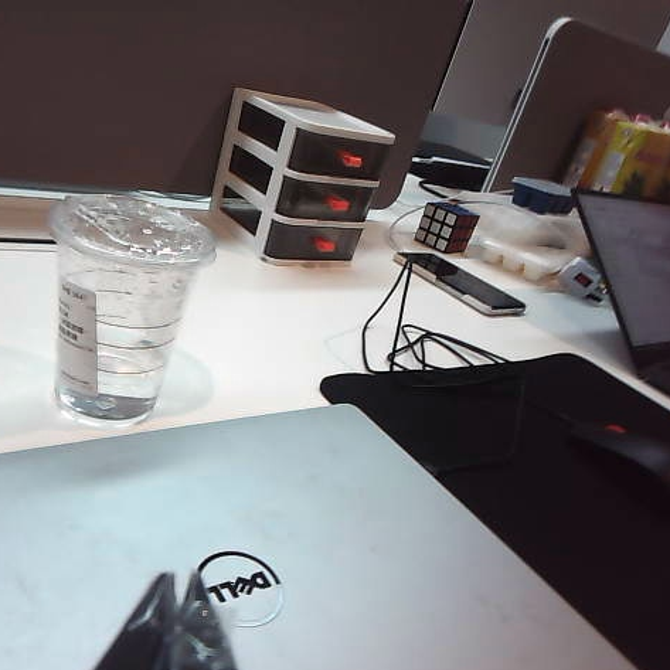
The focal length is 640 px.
The remaining forward travel before the fingers are even with the cup near (132, 255) is 24.6 centimetres.
The remaining forward travel before the fingers are even with the laptop near (6, 565) is 12.0 centimetres.
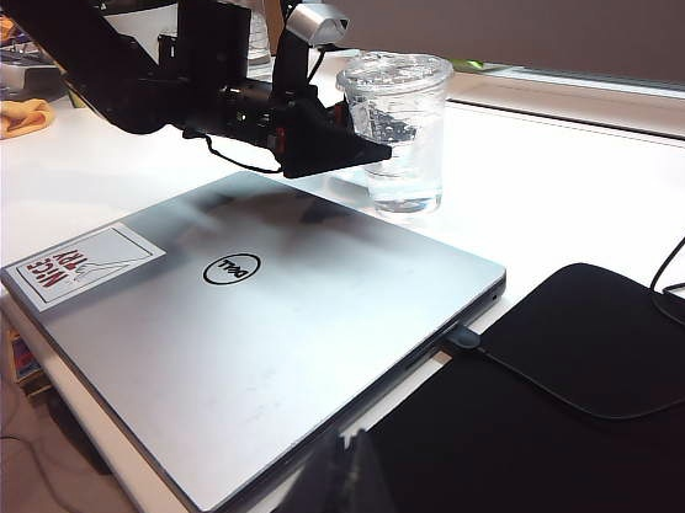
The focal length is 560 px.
The remaining forward travel before the fingers are even with the cup near (396, 91) is 34.3 centimetres.
The remaining forward travel before the fingers are even with the laptop near (234, 319) is 20.6 centimetres.
